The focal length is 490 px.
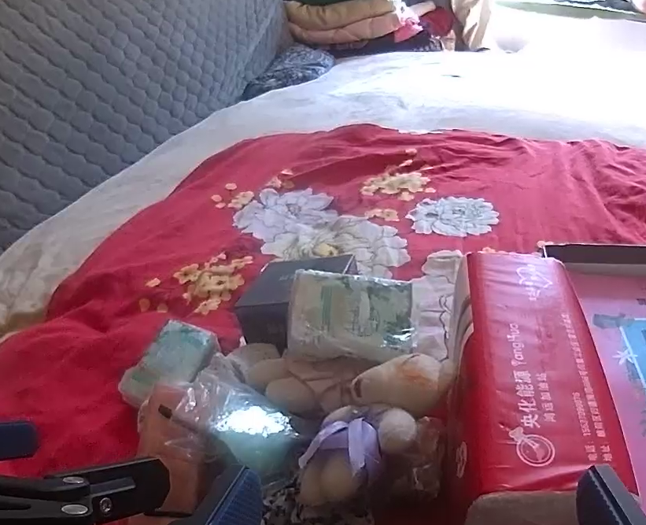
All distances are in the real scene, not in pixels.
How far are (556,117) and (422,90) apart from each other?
15.26 inches

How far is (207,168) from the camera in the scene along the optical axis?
0.770 meters

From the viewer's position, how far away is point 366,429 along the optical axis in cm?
21.6

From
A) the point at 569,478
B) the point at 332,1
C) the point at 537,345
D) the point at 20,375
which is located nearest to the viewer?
the point at 569,478

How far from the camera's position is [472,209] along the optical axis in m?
0.552

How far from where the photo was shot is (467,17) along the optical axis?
7.795 ft

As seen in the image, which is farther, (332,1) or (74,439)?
(332,1)

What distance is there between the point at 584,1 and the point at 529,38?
0.519 meters

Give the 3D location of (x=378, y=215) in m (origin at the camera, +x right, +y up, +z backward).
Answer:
(0.064, 0.056, -0.569)

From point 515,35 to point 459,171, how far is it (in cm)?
244.5

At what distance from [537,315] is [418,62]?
5.041 ft

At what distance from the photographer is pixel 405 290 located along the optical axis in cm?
30.8

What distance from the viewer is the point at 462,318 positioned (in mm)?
256

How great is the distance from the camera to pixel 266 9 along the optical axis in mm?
1643

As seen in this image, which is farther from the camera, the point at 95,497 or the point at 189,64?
the point at 189,64

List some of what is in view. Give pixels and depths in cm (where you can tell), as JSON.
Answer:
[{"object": "red plastic-wrapped tissue pack", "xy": [528, 399], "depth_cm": 19.1}, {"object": "grey quilted fabric headboard", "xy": [38, 62]}]

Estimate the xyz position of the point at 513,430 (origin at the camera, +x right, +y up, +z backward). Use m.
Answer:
(0.076, -0.067, -0.177)

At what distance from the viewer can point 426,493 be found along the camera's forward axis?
219 millimetres
